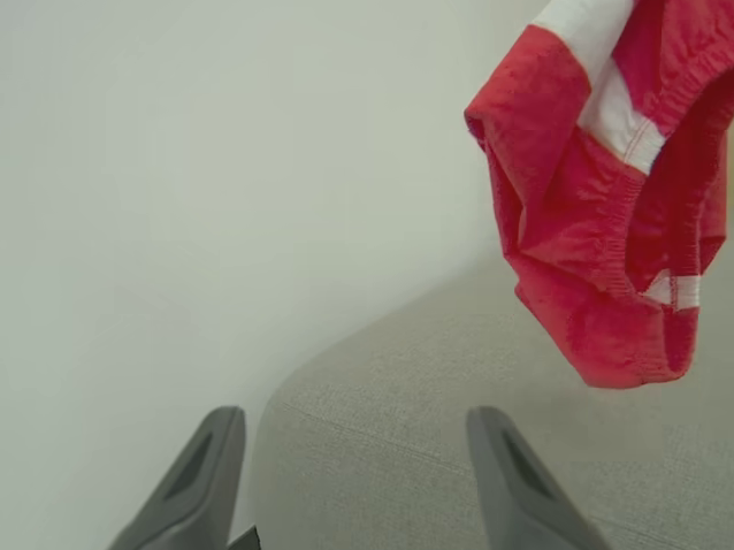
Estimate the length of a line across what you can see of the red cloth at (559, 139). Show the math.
Physical size ≈ 14.1 cm
Endpoints: (466, 116), (724, 181)
Apparent size = √((724 - 466)² + (181 - 116)²) = 266 px
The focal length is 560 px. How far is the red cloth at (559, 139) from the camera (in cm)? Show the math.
Depth = focal length × physical size / apparent size = 560 × 14.1 / 266 = 29.7 cm
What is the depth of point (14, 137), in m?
0.450
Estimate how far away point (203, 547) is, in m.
0.084
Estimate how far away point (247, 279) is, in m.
0.679
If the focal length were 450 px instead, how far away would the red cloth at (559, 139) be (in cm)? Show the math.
Depth = focal length × physical size / apparent size = 450 × 14.1 / 266 = 23.9 cm
